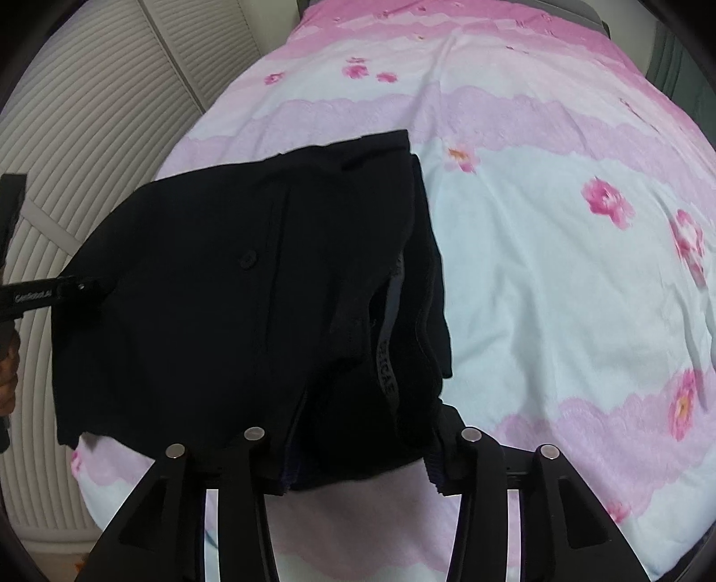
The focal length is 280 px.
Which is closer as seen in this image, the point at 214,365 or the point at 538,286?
the point at 214,365

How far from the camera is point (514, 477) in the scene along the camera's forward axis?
62mm

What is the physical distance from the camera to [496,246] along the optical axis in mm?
207

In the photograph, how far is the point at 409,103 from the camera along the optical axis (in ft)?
0.890

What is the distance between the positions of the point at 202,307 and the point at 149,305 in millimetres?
57

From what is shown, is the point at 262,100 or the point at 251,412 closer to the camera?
the point at 251,412

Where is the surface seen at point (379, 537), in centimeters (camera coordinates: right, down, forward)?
(1.3, 16.4, 14.7)

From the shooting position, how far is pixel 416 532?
145mm

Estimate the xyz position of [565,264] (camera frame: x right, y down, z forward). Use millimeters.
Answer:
(176, -38, 189)

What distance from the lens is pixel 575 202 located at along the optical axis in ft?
0.639

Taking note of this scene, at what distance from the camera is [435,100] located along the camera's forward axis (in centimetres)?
26.9

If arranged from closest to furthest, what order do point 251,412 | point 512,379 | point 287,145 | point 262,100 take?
1. point 251,412
2. point 512,379
3. point 287,145
4. point 262,100

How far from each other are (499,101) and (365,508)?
462 mm

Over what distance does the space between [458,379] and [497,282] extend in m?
0.081

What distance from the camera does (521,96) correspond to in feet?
0.829

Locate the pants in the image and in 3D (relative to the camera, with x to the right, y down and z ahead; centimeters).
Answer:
(250, 287), at (-7.3, -1.4, 17.0)

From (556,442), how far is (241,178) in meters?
0.324

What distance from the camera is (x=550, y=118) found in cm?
23.4
